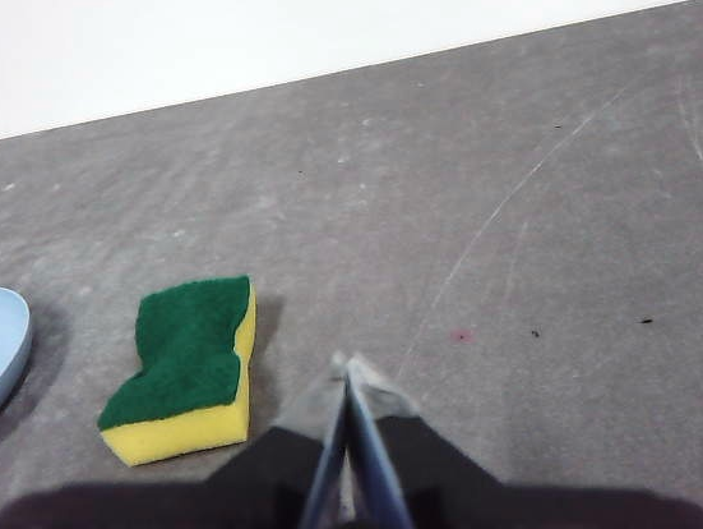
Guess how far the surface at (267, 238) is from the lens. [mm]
439 millimetres
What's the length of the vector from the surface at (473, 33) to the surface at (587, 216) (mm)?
432 millimetres
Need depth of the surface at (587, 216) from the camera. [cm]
37 centimetres
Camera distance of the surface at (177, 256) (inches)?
18 inches
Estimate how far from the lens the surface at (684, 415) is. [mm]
241 millimetres
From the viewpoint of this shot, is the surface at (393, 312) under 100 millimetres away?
No
